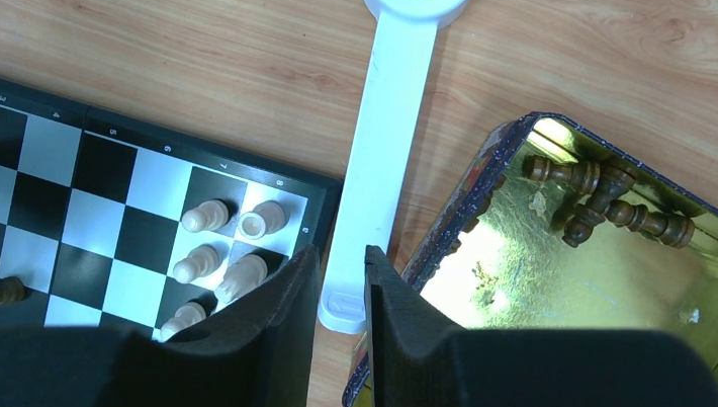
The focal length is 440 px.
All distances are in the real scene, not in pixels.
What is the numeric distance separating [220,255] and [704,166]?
26.1cm

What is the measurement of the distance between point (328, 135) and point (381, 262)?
0.129 m

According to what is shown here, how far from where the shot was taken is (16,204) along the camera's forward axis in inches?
9.44

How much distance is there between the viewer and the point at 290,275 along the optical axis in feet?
0.371

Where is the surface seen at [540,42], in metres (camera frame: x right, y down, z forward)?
(0.095, -0.084, 0.225)

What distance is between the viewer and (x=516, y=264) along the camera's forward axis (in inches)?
9.29

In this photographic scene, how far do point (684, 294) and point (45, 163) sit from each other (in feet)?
1.164

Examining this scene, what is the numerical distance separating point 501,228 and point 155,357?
0.216 meters

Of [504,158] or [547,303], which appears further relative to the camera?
[547,303]

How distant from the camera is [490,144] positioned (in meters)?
0.215

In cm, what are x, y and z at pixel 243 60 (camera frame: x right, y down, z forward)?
(-6.4, -7.9, 23.8)

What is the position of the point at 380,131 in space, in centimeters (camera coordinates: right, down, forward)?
(1.1, -3.6, 21.6)

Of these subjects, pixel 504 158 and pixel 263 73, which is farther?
pixel 263 73

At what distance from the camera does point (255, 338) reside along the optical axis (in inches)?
2.81

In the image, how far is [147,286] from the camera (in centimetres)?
24.0

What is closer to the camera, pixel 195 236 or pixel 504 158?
pixel 504 158

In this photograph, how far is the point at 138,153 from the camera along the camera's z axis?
0.760ft

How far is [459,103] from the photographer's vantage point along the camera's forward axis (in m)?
0.232

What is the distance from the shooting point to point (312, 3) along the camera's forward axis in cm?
23.1

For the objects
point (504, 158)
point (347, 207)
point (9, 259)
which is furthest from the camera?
point (9, 259)

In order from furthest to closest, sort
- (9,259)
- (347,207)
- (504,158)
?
1. (9,259)
2. (347,207)
3. (504,158)

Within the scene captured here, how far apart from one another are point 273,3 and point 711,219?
0.771 feet

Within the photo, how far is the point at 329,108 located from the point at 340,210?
0.057 metres
